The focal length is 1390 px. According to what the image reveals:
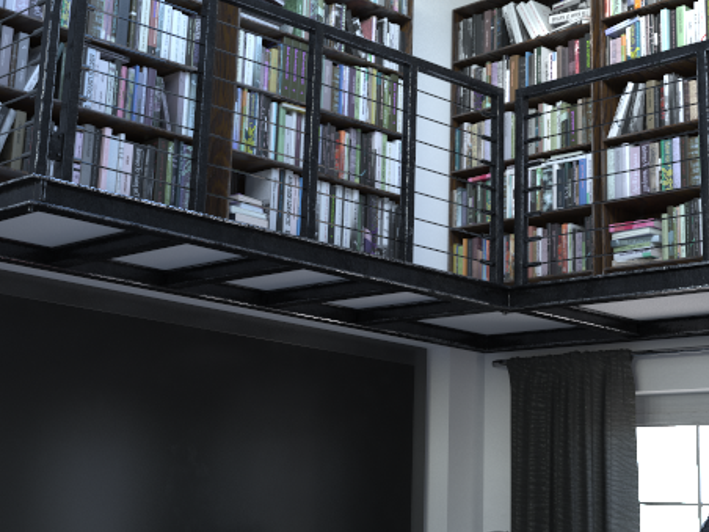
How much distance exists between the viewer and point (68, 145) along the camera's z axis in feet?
14.0

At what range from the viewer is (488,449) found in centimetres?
686

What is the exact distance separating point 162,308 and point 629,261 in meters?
2.01

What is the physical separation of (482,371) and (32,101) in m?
2.86

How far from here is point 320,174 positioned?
5.92m

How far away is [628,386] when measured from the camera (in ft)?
20.5

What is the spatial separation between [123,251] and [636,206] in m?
2.48

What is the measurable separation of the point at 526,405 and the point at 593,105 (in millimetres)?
1420

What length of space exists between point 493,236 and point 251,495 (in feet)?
4.95

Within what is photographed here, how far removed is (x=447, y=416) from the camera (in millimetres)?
6738

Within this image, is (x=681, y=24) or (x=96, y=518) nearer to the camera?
(x=96, y=518)

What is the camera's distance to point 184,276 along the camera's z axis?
18.0 ft

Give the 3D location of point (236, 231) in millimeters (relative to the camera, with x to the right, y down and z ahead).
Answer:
(-404, -118, 4735)

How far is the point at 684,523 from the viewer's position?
621 centimetres

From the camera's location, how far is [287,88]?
5.85 m

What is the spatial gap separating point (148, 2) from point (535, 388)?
257cm

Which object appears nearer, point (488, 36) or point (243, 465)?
point (243, 465)

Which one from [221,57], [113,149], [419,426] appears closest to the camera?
[113,149]

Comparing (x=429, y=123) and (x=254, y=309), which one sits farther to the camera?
(x=429, y=123)

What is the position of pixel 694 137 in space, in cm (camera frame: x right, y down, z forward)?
(142, -55, 598)

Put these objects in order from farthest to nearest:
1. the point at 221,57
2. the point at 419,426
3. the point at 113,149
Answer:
1. the point at 419,426
2. the point at 221,57
3. the point at 113,149

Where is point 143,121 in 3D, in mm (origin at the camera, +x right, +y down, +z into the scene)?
(-819, -560, 5339)

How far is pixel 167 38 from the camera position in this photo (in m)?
5.43
